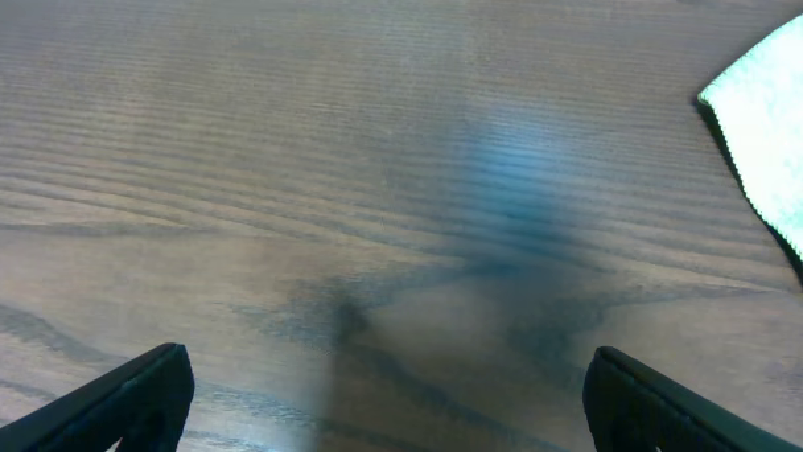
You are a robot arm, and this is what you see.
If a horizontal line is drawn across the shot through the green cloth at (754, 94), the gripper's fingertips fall below it.
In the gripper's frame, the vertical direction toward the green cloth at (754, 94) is up.
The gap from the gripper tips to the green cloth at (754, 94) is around 10.0 in.
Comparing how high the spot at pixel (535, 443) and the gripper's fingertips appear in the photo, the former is lower.
